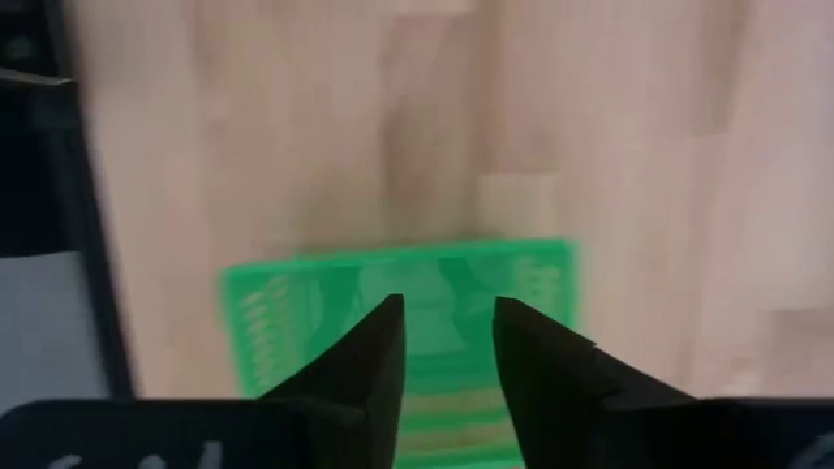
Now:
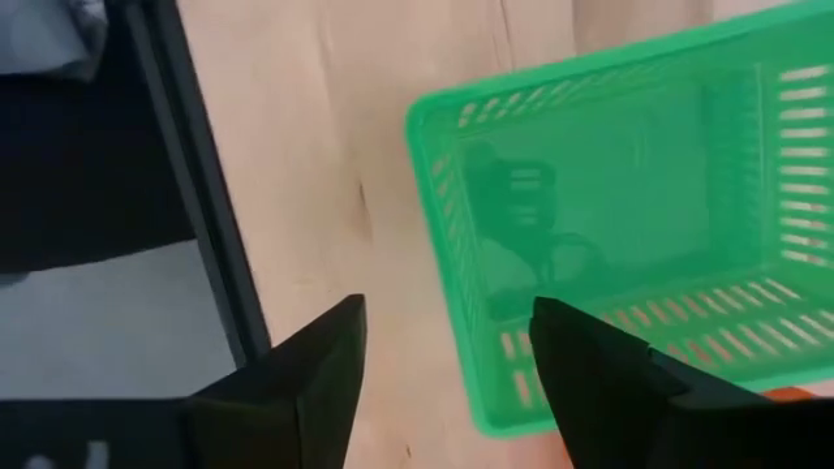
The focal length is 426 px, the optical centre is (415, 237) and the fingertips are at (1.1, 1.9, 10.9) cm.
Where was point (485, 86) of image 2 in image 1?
[298, 262]
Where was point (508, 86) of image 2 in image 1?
[309, 266]
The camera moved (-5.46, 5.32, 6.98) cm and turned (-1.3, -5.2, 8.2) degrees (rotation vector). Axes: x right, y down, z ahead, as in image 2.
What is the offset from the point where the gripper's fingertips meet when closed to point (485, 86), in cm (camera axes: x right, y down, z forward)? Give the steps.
Same point in image 1: (298, 262)
Lens distortion: small
With the camera's turn undone = (298, 262) rotated by (1.3, 5.2, -8.2) degrees = (343, 265)
Parallax in y = 265 − 86 = 179 px
Pixels from centre = 265 − 237 = 28 px
Depth = (focal length × move down − pixels from centre × move ahead) ÷ parallax = (426 × 5.32 − 28 × 6.98) ÷ 179 = (2266.32 − 195.44) ÷ 179 = 2070.88 ÷ 179 = 11.6 cm
Right of the camera = (x − centre x) × depth ÷ focal length = (485 − 415) × 11.6 ÷ 426 = 1.9 cm
Down from the camera = (y − centre y) × depth ÷ focal length = (86 − 237) × 11.6 ÷ 426 = -4.1 cm
From the fingertips = (right, down, depth) − fingertips = (1.9, -4.1, 11.6) − (1.1, 1.9, 10.9) = (0.8, -6.0, 0.7) cm
Between the fingers? no
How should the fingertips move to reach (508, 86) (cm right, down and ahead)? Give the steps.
Same point in image 1: (309, 266)
Lens distortion: small
With the camera's turn undone = (309, 266) rotated by (1.3, 5.2, -8.2) degrees = (354, 268)
Parallax in y = 268 − 86 = 182 px
Pixels from centre = 268 − 237 = 31 px
Depth = (focal length × move down − pixels from centre × move ahead) ÷ parallax = (426 × 5.32 − 31 × 6.98) ÷ 182 = (2266.32 − 216.38) ÷ 182 = 2049.94 ÷ 182 = 11.3 cm
Right of the camera = (x − centre x) × depth ÷ focal length = (508 − 415) × 11.3 ÷ 426 = 2.5 cm
Down from the camera = (y − centre y) × depth ÷ focal length = (86 − 237) × 11.3 ÷ 426 = -4.0 cm
From the fingertips = (right, down, depth) − fingertips = (2.5, -4.0, 11.3) − (1.1, 1.9, 10.9) = (1.4, -5.9, 0.4) cm
Between the fingers? no
